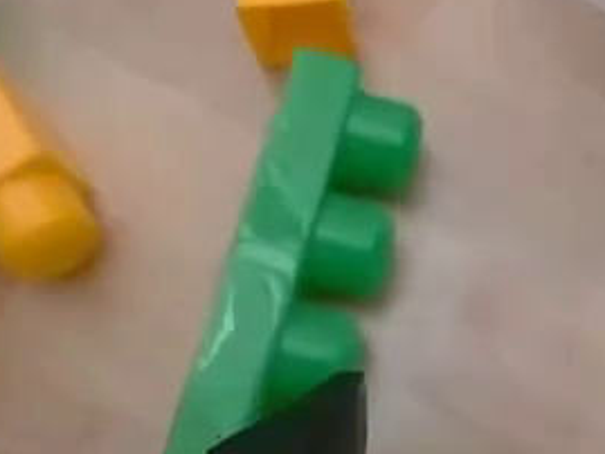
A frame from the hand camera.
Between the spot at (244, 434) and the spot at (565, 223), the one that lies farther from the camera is the spot at (565, 223).
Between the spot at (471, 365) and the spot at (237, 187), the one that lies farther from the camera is the spot at (237, 187).
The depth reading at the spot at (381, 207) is two hundred twenty-one millimetres.
